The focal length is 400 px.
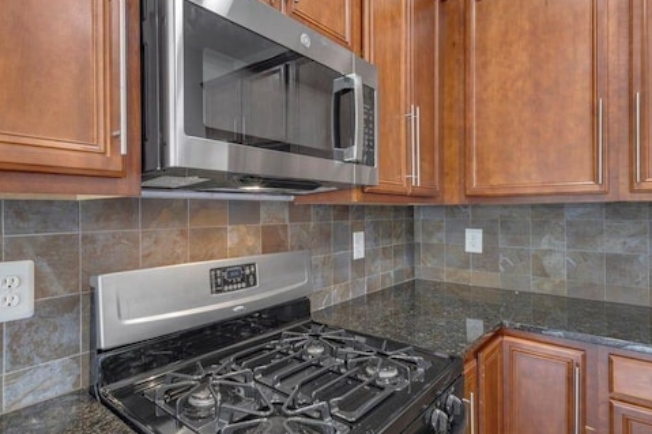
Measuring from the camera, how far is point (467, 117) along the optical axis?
72.0 inches

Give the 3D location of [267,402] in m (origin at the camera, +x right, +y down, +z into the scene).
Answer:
(-0.13, 0.40, 0.86)

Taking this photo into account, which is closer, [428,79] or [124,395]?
[124,395]

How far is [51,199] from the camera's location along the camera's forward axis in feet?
2.85

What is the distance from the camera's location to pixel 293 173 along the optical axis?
0.97 meters

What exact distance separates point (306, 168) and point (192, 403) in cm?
60

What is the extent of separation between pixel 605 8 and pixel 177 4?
5.16ft

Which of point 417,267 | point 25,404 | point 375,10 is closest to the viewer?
point 25,404

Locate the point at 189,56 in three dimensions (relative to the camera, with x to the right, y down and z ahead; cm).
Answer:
(-27, -31, 75)

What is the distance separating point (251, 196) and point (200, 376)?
22.8 inches

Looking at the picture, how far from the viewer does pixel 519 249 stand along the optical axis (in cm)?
202

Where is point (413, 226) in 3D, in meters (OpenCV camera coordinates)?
(0.49, 0.05, 2.34)

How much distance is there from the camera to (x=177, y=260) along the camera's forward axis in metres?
1.14

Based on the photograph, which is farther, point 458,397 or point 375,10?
point 375,10

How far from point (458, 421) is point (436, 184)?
1.00m

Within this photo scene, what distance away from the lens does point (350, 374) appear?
1.04 meters

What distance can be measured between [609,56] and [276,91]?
1322 millimetres

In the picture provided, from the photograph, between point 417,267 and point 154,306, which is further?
point 417,267

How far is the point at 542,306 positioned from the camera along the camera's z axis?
5.69 ft

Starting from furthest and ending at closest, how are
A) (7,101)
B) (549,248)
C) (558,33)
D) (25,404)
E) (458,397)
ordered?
(549,248)
(558,33)
(458,397)
(25,404)
(7,101)

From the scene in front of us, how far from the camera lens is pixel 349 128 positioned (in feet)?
3.79

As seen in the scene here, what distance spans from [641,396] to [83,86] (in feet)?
5.62

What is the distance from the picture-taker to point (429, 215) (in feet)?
7.54
